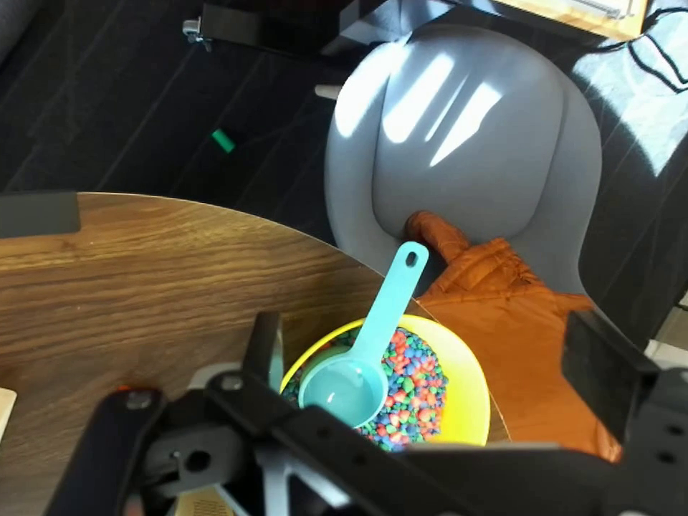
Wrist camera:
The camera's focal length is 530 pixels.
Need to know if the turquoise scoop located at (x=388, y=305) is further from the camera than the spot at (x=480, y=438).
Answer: Nope.
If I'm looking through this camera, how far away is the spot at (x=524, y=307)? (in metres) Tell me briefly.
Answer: The distance between the lens and the spot at (x=524, y=307) is 0.941 metres.
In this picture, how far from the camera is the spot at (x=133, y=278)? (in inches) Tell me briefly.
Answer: The estimated depth of the spot at (x=133, y=278) from the camera is 14.3 inches.
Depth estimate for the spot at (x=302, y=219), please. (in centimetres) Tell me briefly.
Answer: The spot at (x=302, y=219) lies at roughly 144.9 centimetres from the camera.
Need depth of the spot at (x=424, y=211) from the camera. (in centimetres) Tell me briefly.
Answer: The spot at (x=424, y=211) lies at roughly 117.8 centimetres from the camera.
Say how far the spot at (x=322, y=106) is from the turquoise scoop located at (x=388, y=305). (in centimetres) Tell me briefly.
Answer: distance from the spot at (x=322, y=106) to the turquoise scoop located at (x=388, y=305) is roughly 116.6 centimetres
